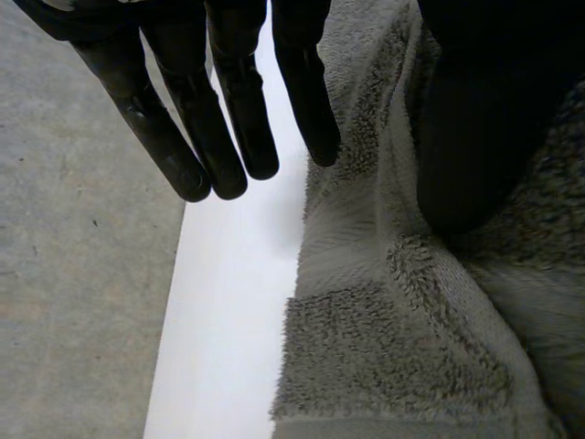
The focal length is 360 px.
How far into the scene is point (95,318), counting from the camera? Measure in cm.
It's about 41.7 centimetres away.
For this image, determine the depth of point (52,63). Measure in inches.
15.6 inches from the camera.
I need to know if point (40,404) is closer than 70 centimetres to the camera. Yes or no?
yes
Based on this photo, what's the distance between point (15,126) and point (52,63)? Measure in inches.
Somewhere around 3.2 inches.
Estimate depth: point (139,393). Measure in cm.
About 44.2 centimetres from the camera.
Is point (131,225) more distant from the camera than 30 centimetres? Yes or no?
yes
